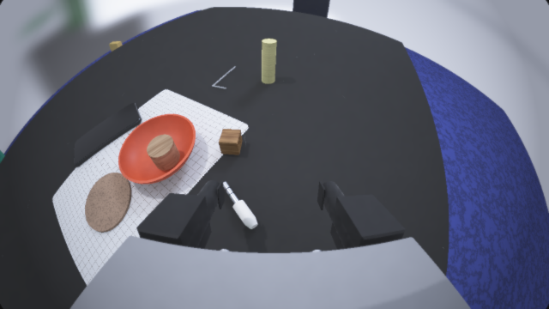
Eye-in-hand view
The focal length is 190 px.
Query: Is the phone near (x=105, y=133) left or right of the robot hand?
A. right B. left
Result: B. left
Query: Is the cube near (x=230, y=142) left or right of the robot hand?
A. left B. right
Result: A. left
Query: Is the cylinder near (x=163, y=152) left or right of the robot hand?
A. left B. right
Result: A. left
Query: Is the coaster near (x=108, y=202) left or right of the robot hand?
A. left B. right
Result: A. left
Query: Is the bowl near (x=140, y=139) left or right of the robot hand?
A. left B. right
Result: A. left
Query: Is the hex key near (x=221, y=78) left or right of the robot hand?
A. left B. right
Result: A. left
